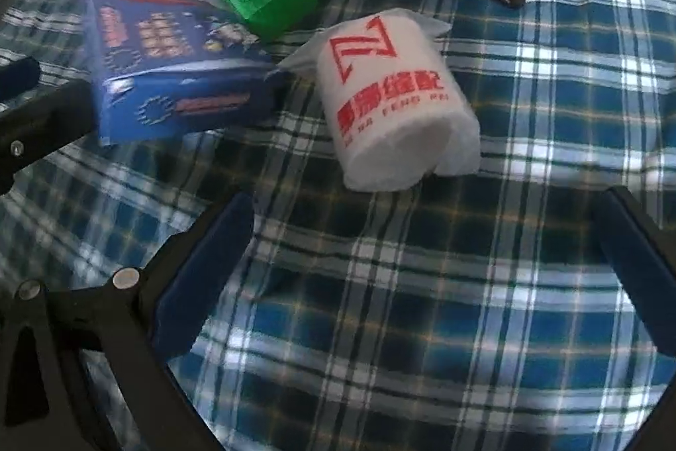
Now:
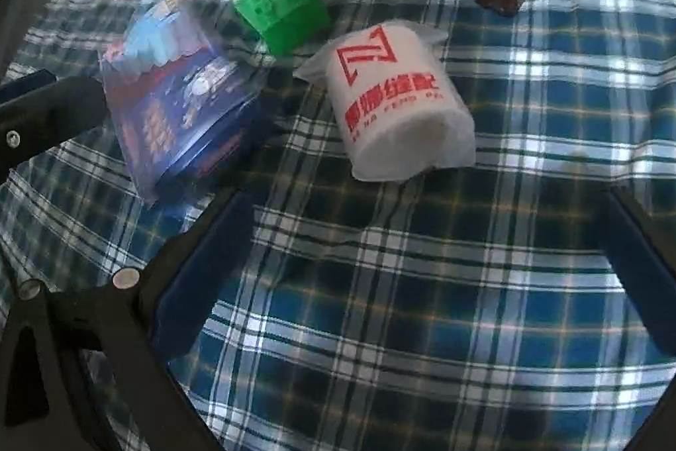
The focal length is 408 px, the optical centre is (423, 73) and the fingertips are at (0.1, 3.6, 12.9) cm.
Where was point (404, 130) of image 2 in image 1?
[404, 135]
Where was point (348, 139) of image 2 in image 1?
[339, 140]
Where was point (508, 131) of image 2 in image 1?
[514, 134]
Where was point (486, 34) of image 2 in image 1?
[490, 26]
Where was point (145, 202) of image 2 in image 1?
[120, 201]
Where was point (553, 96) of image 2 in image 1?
[562, 97]
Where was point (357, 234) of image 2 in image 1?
[347, 244]
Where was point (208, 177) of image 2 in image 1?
[188, 176]
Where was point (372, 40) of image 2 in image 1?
[369, 31]
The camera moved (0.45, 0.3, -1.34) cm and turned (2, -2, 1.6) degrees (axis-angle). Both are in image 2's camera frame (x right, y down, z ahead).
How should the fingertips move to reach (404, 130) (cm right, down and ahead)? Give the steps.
Same point in image 1: (404, 135)
Lens distortion: small
Corrected for the turn = (404, 135) rotated by (-2, 2, -1.6) degrees = (420, 150)
Disparity in y = 150 - 130 = 20 px
Pixels from centre = 150 - 73 = 77 px
Depth = (focal length · move down - pixels from centre · move ahead) / disparity = (408 · 0.3 - 77 · (-1.34)) / 20 = (122.4 - (-103.18)) / 20 = 225.58 / 20 = 11.3 cm
Right of the camera = (x - centre x) · depth / focal length = (404 - 423) · 11.3 / 408 = -0.5 cm
Down from the camera = (y - centre y) · depth / focal length = (130 - 73) · 11.3 / 408 = 1.6 cm
Offset = (right, down, depth) - fingertips = (-0.5, 1.6, 11.3) - (0.1, 3.6, 12.9) = (-0.6, -2.0, -1.6) cm
Would the fingertips close on that exact spot? no
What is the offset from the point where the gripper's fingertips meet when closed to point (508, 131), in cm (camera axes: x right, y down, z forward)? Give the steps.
Same point in image 1: (514, 134)
Lens distortion: small
Corrected for the turn = (514, 134) rotated by (-2, 2, -1.6) degrees = (532, 146)
Disparity in x = 532 - 508 = 24 px
Pixels from centre = 532 - 423 = 109 px
Depth = (focal length · move right - pixels from centre · move ahead) / disparity = (408 · 0.45 - 109 · (-1.34)) / 24 = (183.6 - (-146.06)) / 24 = 329.66 / 24 = 13.7 cm
Right of the camera = (x - centre x) · depth / focal length = (508 - 423) · 13.7 / 408 = 2.9 cm
Down from the camera = (y - centre y) · depth / focal length = (131 - 73) · 13.7 / 408 = 1.9 cm
Offset = (right, down, depth) - fingertips = (2.9, 1.9, 13.7) - (0.1, 3.6, 12.9) = (2.8, -1.7, 0.8) cm
Would the fingertips close on that exact spot? maybe
